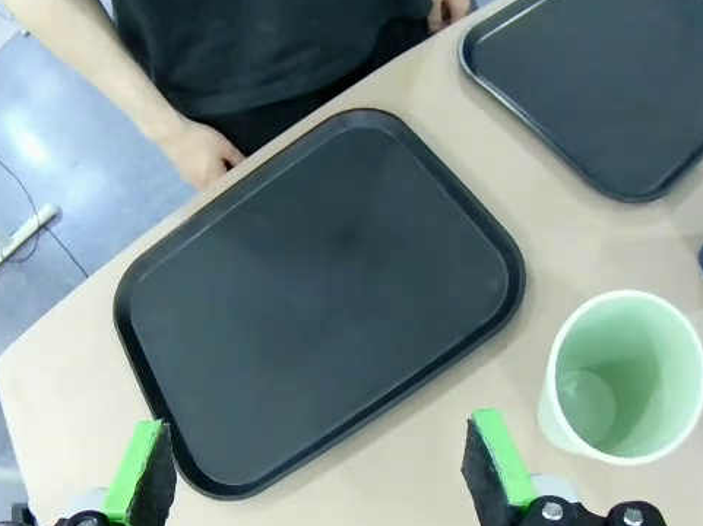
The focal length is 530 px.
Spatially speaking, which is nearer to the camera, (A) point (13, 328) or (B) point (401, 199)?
(B) point (401, 199)

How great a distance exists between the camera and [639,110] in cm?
45.2

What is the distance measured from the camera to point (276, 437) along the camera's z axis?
0.421m

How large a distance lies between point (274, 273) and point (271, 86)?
0.213 meters

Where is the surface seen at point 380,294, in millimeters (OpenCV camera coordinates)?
(25, 26, 447)

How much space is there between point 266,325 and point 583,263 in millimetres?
280

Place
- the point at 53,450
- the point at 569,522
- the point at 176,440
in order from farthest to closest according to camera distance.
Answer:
the point at 53,450 > the point at 176,440 > the point at 569,522

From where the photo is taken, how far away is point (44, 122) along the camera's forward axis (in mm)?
2011

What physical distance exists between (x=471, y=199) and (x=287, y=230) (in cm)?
17.1

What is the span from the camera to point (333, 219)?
1.588ft

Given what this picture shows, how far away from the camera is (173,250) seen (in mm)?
516

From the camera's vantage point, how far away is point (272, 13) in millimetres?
485

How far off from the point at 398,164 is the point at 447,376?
201mm

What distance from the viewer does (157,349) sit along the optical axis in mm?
478

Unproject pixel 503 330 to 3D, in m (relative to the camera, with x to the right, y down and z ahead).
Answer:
(0.123, 0.054, 0.414)

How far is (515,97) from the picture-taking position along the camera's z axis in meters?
0.489

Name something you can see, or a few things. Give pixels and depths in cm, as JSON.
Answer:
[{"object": "tumbler", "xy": [621, 374], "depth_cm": 34.0}]

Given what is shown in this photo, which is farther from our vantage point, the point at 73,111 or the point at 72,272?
the point at 73,111
